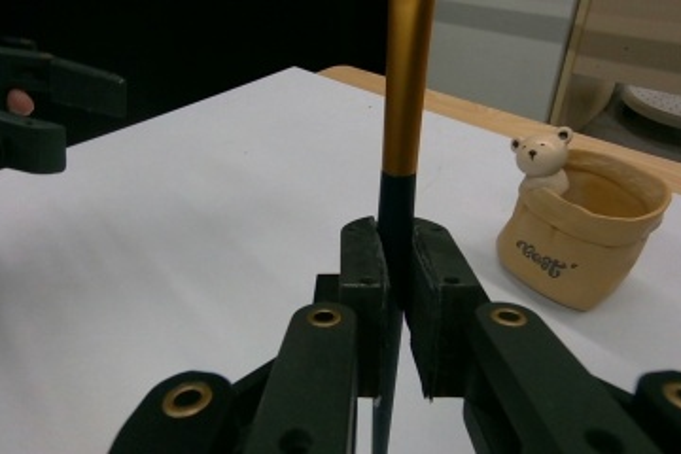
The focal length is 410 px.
> In the image, to move the tan holder at (x=574, y=233) to the cream bear, is the direction down or up?
up
> Is the width of the tan holder at (x=574, y=233) greater than 4 centimeters?
yes
> Tell me which way the cream bear should move sideways to be centred in the frame.
left
